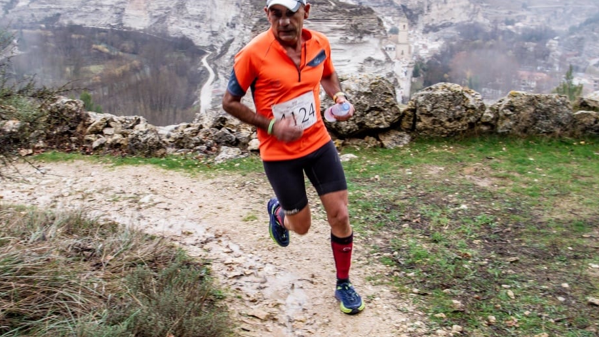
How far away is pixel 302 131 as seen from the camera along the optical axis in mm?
3463

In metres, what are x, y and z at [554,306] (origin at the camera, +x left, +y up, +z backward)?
(-1.98, -1.08, -3.84)

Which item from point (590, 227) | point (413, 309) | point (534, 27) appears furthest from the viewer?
point (534, 27)

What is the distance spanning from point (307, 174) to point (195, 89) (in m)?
17.6

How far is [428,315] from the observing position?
150 inches

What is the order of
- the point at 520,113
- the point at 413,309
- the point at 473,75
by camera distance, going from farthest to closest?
the point at 473,75, the point at 520,113, the point at 413,309

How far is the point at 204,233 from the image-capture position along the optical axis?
5114 millimetres

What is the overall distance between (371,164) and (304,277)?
3495 millimetres

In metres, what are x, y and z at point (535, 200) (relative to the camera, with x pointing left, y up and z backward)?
(-2.85, -0.39, -5.96)

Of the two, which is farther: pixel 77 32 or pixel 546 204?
pixel 77 32

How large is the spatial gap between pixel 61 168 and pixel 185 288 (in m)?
4.76

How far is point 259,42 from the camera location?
338 centimetres

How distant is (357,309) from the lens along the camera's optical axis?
383cm

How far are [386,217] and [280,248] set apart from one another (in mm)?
1404

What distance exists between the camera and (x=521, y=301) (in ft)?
12.9

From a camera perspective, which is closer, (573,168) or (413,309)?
(413,309)

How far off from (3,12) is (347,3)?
1719 centimetres

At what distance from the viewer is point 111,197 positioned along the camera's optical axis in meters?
6.13

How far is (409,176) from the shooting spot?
693 centimetres

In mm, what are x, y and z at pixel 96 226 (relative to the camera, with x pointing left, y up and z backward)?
(1960, -558, -4614)

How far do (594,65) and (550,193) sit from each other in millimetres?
41045

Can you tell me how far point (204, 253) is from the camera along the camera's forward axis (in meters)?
4.65

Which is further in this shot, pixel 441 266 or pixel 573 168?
pixel 573 168
